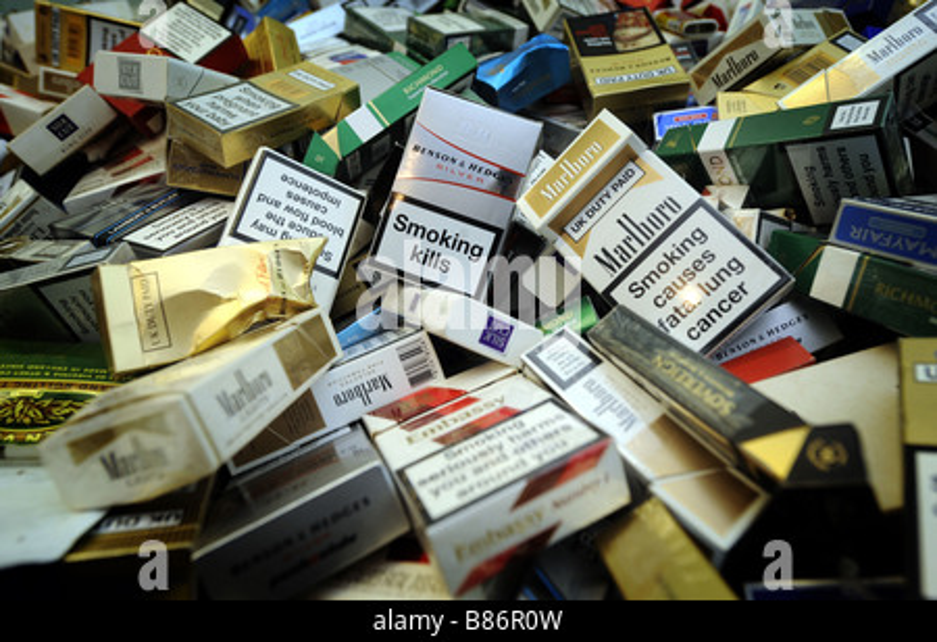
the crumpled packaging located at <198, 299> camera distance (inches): 9.4
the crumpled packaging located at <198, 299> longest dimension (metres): 0.078
